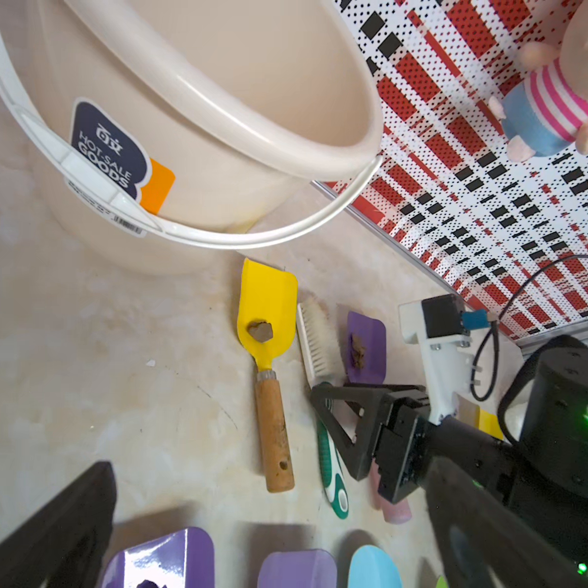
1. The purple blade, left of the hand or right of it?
Left.
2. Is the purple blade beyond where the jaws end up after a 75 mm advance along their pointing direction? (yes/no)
No.
